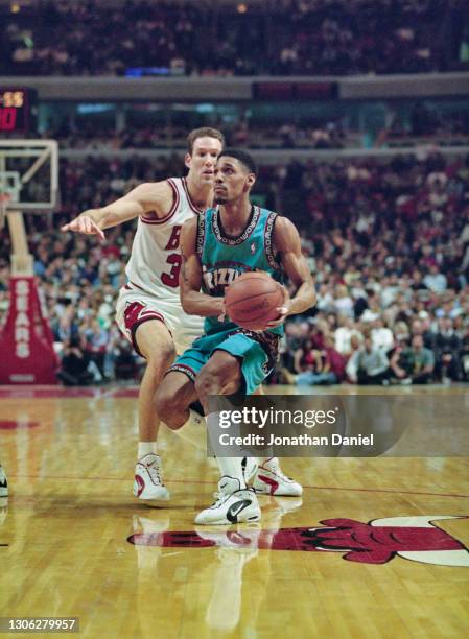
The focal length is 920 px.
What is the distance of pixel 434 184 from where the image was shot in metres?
25.3

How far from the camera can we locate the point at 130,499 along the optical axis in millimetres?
5176

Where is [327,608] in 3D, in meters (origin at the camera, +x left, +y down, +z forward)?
(-0.30, 0.92, 2.95)

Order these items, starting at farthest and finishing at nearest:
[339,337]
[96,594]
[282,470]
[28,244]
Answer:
[28,244], [339,337], [282,470], [96,594]

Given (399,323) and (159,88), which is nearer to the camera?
(399,323)

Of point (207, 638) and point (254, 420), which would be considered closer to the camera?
point (207, 638)

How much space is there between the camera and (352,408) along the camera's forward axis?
11.0 meters

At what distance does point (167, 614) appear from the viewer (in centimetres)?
286

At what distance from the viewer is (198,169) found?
18.4 feet

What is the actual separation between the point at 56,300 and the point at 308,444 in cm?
1190

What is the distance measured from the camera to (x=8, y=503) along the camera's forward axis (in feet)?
16.2

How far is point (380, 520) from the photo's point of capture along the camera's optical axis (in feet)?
14.4

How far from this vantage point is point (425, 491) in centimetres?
532

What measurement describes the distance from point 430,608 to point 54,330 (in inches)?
563

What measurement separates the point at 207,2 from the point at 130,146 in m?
5.73

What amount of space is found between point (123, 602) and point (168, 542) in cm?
99

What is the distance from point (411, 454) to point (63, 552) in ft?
12.9

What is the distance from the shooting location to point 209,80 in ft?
90.3

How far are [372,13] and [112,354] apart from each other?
58.1 feet

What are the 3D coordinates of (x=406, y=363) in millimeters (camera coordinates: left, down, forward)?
(-2924, 753, 15633)

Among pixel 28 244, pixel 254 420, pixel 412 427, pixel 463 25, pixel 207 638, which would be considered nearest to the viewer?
pixel 207 638

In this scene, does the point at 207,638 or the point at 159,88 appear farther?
the point at 159,88

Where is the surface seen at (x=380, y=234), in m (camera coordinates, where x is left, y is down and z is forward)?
(-3.72, -2.17, 23.47)
